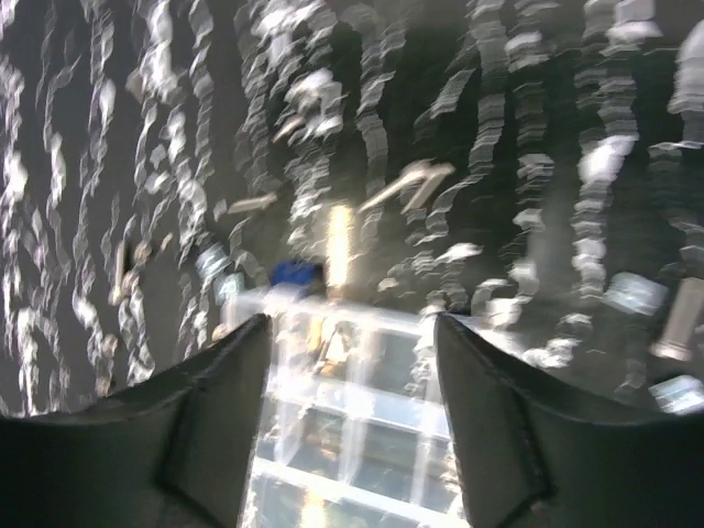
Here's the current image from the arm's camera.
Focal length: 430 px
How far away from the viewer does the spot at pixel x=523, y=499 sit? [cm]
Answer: Looks like 7.4 cm.
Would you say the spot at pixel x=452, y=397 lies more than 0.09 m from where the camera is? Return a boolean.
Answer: true
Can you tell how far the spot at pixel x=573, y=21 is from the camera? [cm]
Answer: 24.5 cm, roughly.
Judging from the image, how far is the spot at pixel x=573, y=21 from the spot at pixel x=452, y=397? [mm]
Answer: Roughly 236 mm in a straight line.
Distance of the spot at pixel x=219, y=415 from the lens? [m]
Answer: Somewhere near 0.096 m.
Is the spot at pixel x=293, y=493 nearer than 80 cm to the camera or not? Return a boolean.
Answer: true
